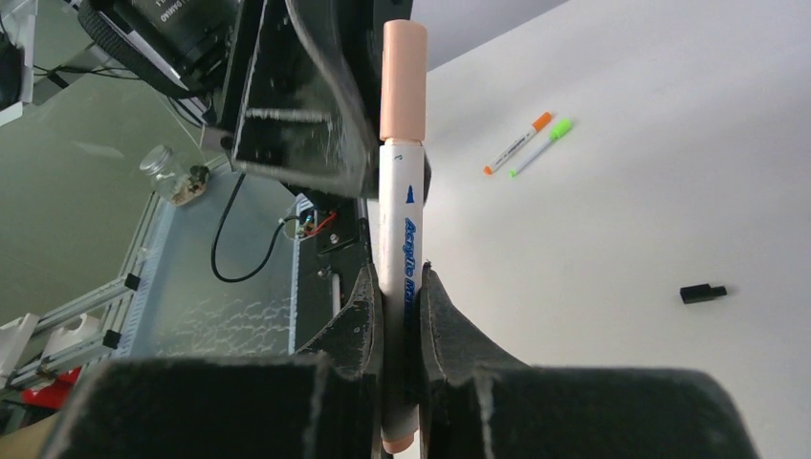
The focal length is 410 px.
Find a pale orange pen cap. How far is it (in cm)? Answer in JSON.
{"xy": [403, 82], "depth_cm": 11.0}
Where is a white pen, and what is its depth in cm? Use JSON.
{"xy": [401, 220], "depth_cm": 11.0}
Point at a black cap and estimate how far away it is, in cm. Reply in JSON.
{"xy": [703, 294], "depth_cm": 36.4}
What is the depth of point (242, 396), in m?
0.032
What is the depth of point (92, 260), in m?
1.598
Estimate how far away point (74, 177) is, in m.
1.514
